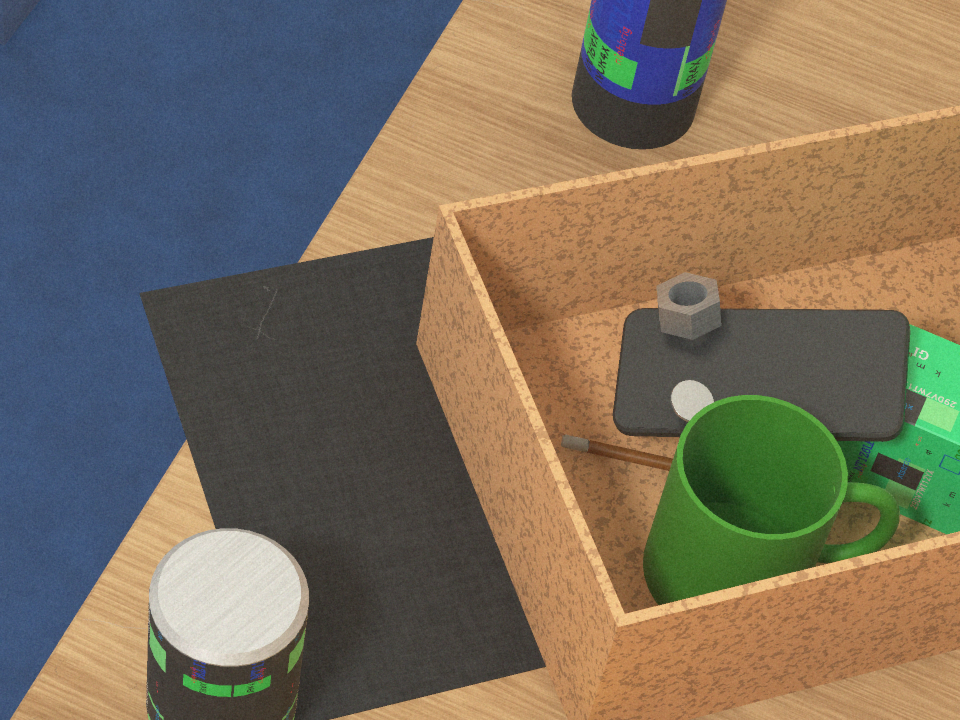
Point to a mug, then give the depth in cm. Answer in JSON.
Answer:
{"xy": [757, 490], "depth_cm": 134.1}

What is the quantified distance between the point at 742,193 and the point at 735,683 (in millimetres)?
279

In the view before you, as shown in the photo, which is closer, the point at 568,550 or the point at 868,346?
the point at 568,550

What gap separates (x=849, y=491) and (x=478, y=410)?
7.71 inches

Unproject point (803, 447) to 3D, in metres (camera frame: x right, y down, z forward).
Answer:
(0.166, 0.045, 1.294)

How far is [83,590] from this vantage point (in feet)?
7.607

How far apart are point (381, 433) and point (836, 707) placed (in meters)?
0.282

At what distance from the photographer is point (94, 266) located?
100.02 inches

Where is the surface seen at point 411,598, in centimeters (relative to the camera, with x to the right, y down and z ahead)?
(-3.5, 12.3, 130.7)

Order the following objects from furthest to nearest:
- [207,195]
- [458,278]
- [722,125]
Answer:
[207,195] > [722,125] > [458,278]

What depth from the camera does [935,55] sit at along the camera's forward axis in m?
1.587

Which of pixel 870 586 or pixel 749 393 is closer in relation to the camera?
pixel 870 586

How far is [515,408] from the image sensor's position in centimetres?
125.3

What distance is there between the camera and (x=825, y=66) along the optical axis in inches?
61.81

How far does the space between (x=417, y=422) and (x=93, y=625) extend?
213 mm

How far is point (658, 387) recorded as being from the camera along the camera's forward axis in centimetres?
133.8

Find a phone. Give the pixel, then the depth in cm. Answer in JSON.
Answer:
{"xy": [773, 361], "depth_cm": 132.8}

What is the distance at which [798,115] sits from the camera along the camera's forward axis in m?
1.543

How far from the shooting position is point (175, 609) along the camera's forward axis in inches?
45.67
